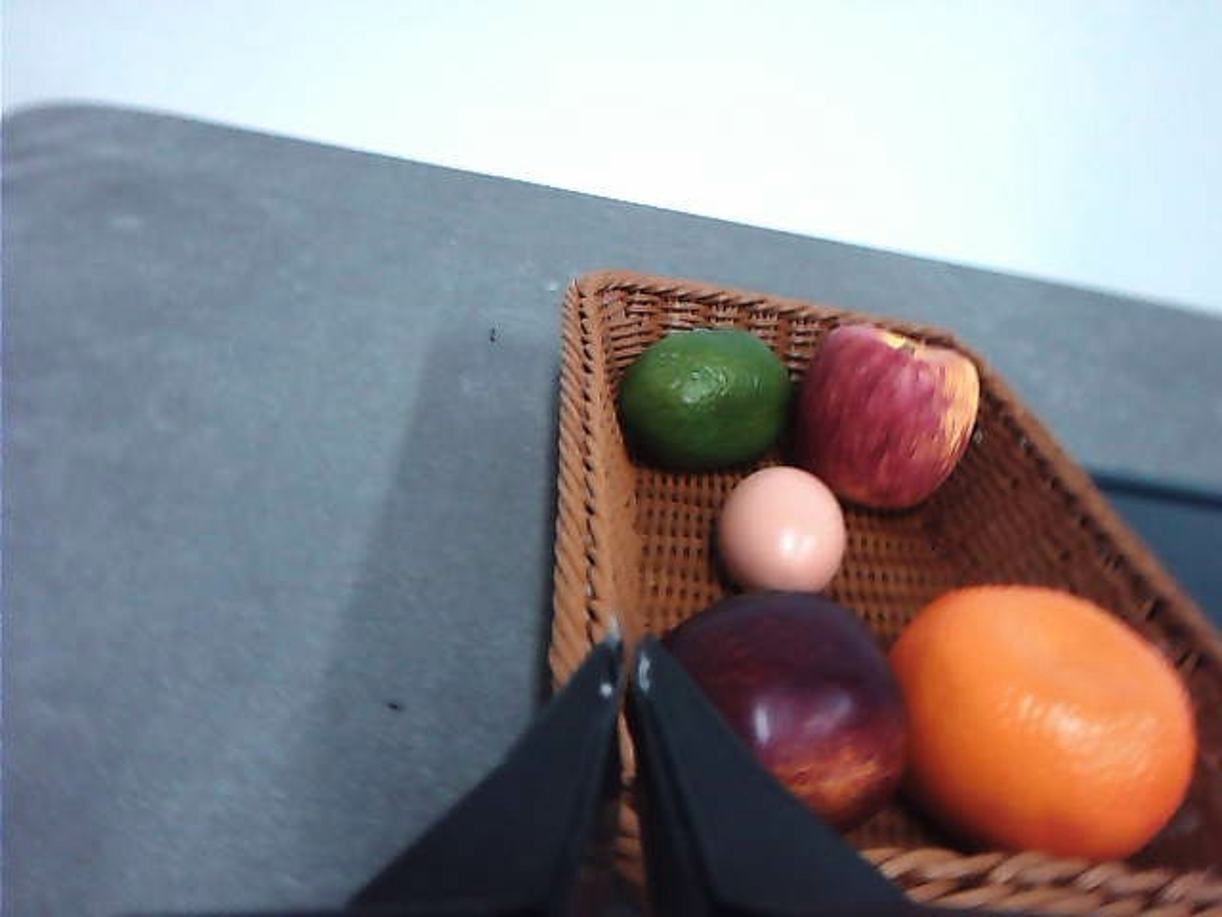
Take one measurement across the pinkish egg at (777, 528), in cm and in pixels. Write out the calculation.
Physical span ≈ 4.4 cm
Edges: (716, 525), (846, 532)
Span in the image = √((846 − 716)² + (532 − 525)²) = 130 px
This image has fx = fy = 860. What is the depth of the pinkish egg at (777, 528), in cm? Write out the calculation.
Distance from the camera = focal length × physical span / span in the image = 860 × 4.4 / 130 = 29.1 cm
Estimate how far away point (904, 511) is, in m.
0.38
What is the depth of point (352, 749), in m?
0.24
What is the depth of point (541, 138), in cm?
68.6
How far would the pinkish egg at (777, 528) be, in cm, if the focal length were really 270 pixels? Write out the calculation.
Distance from the camera = focal length × physical span / span in the image = 270 × 4.4 / 130 = 9.1 cm
